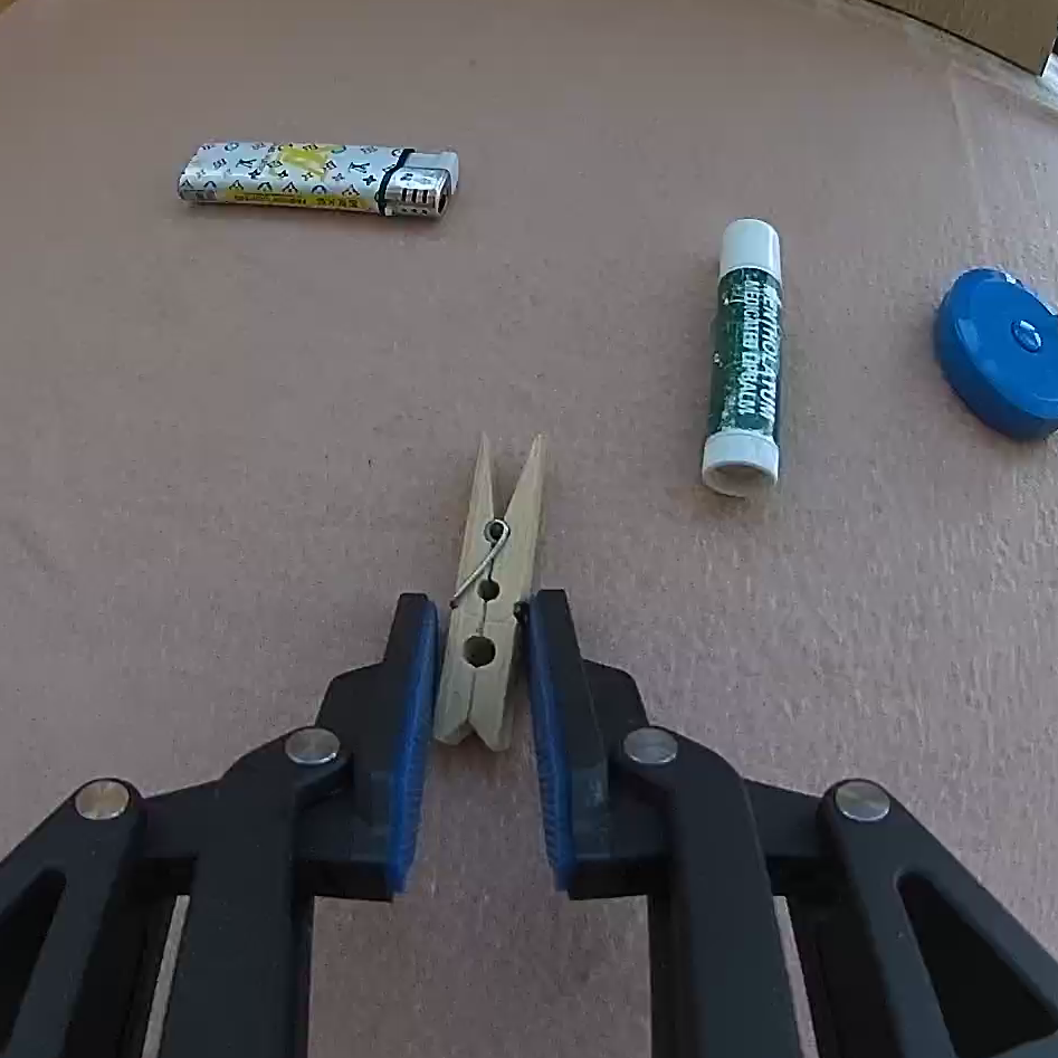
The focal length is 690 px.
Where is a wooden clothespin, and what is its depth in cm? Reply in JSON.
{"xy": [497, 558], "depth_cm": 12.7}
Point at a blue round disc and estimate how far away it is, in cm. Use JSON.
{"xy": [1007, 351], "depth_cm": 13.7}
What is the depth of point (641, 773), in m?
0.073
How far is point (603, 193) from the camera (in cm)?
18.2
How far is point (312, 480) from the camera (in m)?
0.143
